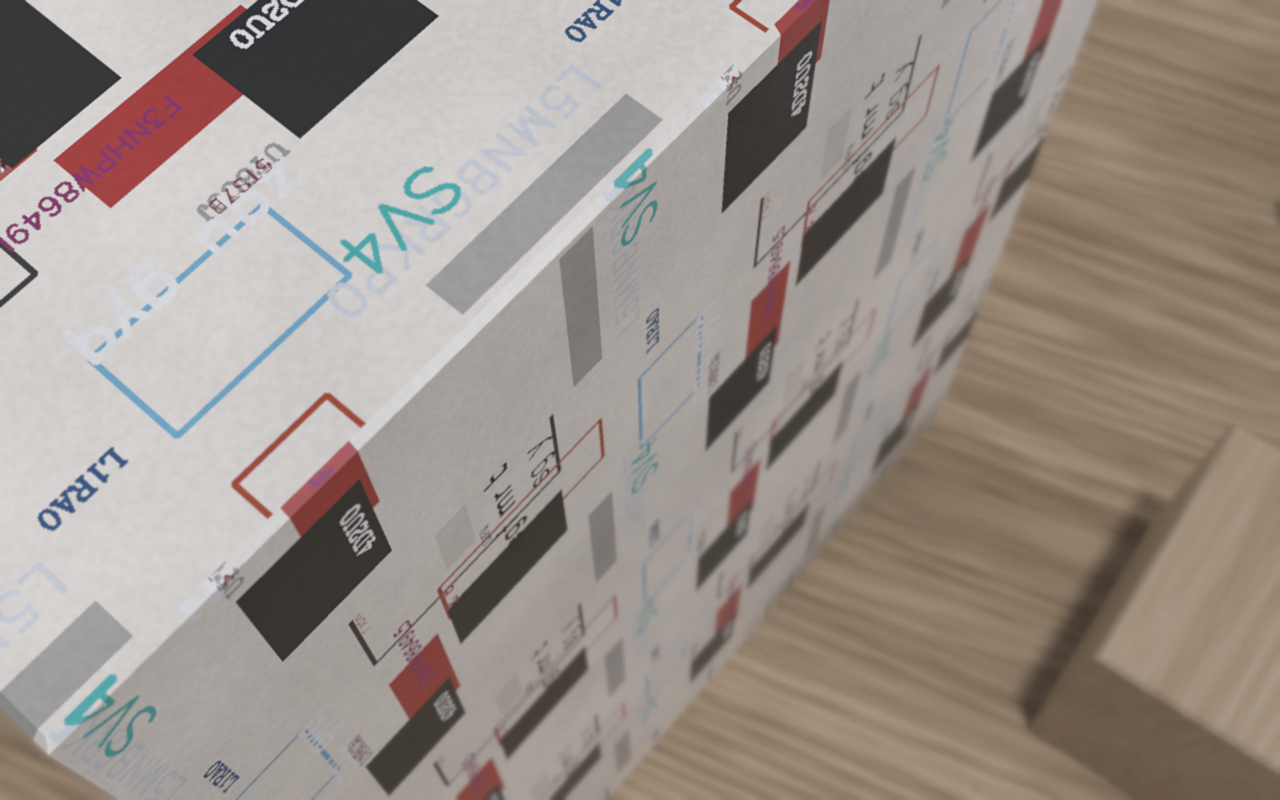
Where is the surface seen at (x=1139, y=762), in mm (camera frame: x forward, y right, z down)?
(302, 95, 69)

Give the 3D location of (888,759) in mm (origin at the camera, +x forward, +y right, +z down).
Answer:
(323, 51, 73)

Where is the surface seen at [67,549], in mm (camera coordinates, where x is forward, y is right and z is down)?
(117, -42, 11)

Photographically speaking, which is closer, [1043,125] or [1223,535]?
[1043,125]

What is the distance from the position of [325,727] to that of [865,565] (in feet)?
0.664

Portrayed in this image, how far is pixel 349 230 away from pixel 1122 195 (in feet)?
0.949

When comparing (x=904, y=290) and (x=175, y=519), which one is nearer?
(x=175, y=519)

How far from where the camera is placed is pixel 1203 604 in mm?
279

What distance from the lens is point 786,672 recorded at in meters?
0.331

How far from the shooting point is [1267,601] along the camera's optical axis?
0.279 metres

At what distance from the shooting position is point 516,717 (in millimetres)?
214

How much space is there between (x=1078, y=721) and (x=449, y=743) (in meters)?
0.154

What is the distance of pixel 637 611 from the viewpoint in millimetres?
233

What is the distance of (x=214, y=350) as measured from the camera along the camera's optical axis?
0.405ft

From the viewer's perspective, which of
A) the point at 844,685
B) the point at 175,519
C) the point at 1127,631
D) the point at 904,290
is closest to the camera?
the point at 175,519

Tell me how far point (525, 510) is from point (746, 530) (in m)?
0.104

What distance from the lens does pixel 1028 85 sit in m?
0.224

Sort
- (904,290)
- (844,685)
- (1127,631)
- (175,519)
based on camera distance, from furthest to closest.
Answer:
(844,685) → (1127,631) → (904,290) → (175,519)

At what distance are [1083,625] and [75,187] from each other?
25.6cm

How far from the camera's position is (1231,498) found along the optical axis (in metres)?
0.288

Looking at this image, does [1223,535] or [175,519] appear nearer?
[175,519]

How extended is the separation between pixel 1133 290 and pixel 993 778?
0.395ft

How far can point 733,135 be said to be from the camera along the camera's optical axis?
143mm
